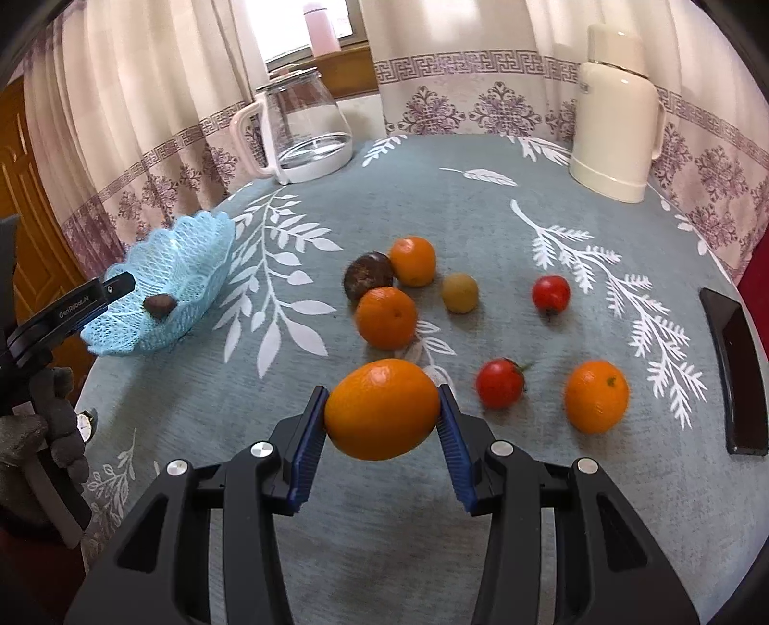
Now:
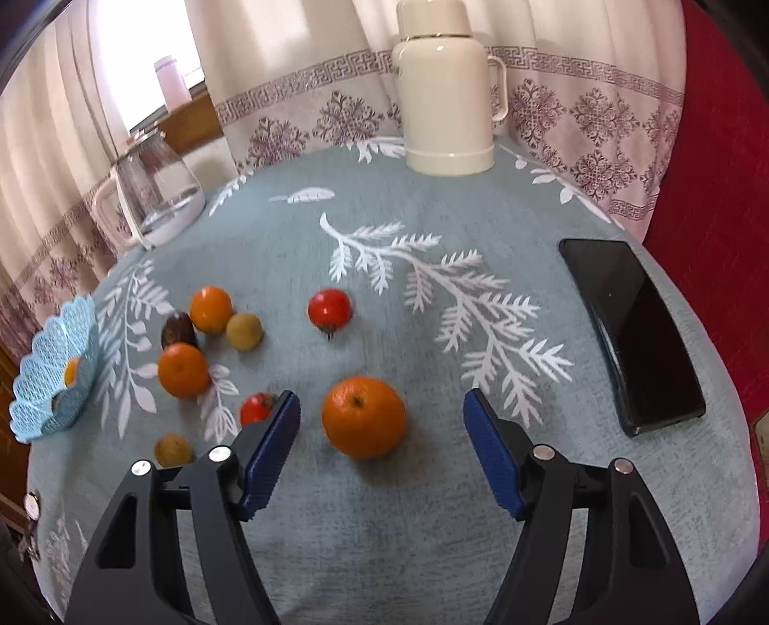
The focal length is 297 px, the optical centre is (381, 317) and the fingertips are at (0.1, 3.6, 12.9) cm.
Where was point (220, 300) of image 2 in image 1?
[430, 253]
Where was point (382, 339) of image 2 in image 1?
[594, 333]
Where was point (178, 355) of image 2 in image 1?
[392, 298]
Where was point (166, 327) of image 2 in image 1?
[356, 266]
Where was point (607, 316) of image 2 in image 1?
[728, 357]
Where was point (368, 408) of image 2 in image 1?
[618, 389]
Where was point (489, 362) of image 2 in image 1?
[663, 372]
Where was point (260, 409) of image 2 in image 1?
[509, 373]
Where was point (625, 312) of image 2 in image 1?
[737, 359]
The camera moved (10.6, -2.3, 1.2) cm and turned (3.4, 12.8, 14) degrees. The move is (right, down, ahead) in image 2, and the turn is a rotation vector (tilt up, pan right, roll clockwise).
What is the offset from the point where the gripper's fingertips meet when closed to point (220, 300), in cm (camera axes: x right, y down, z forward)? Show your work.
In image 1: (430, 253)
Lens distortion: too large to triangulate
Estimated depth ≈ 21.1 cm
Right of the camera ≈ -12.8 cm
Down from the camera ≈ -1.3 cm
From the fingertips = (right, down, depth) - fingertips = (-12.8, -1.3, 21.1) - (0.1, 3.6, 12.9) = (-12.9, -4.9, 8.2) cm
Would closing now pinch that exact spot? no
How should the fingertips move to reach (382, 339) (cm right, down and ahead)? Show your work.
In image 1: (594, 333)
Lens distortion: too large to triangulate
Estimated depth ≈ 18.5 cm
Right of the camera = (x - centre x) × depth / focal length = (382 - 381) × 18.5 / 297 = 0.1 cm
Down from the camera = (y - centre y) × depth / focal length = (339 - 317) × 18.5 / 297 = 1.4 cm
From the fingertips = (right, down, depth) - fingertips = (0.1, 1.4, 18.5) - (0.1, 3.6, 12.9) = (0.0, -2.2, 5.6) cm
Would closing now pinch that exact spot? no
